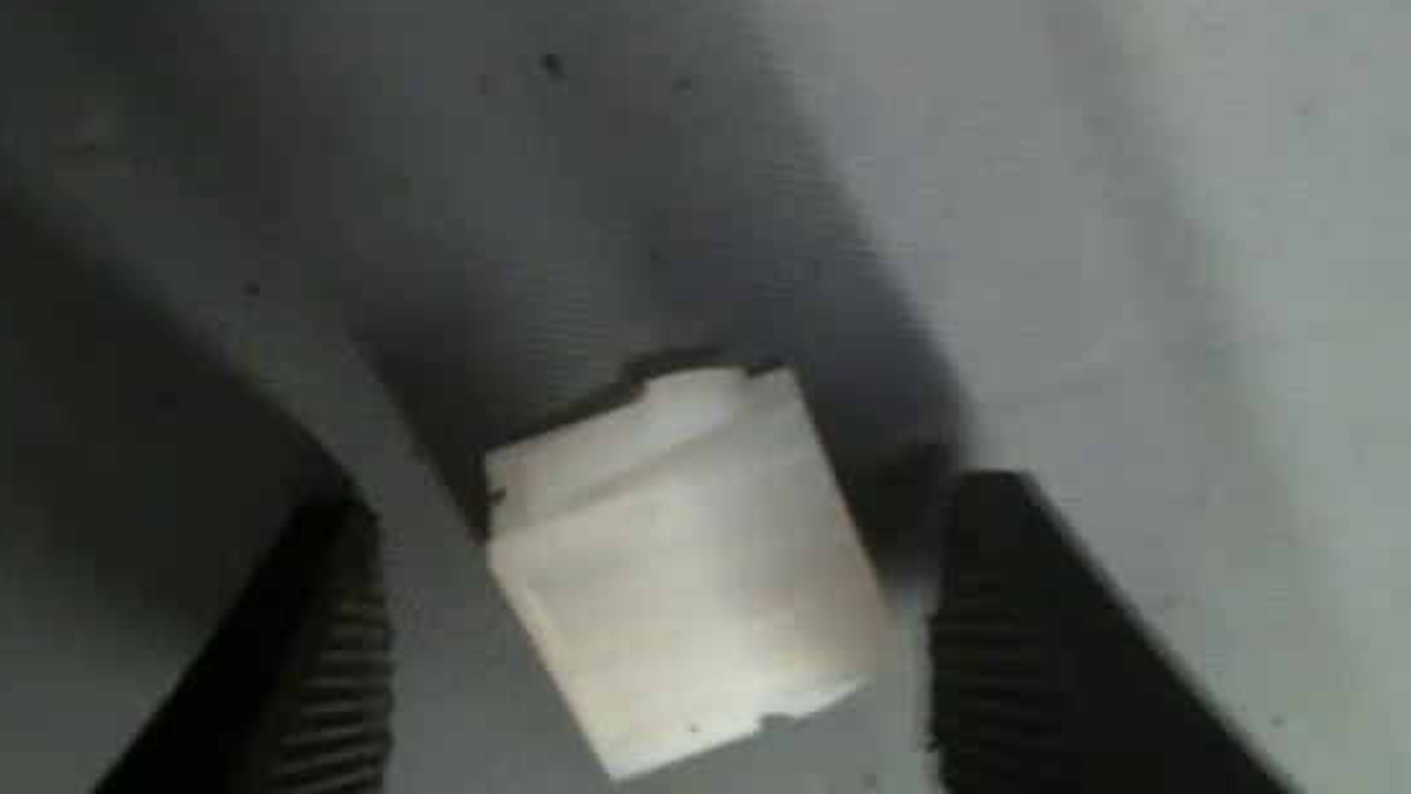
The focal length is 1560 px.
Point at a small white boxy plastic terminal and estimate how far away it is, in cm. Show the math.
Position in the image: (677, 556)
Edge pixels: (524, 629), (842, 503)
Span in pixels = √((842 - 524)² + (629 - 503)²) = 342 px
Actual span ≈ 2.6 cm
Depth = focal length · actual span / span in pixels = 1560 · 2.6 / 342 = 11.9 cm
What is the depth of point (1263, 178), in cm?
11.6
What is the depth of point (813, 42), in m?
0.106
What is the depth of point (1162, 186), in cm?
11.5
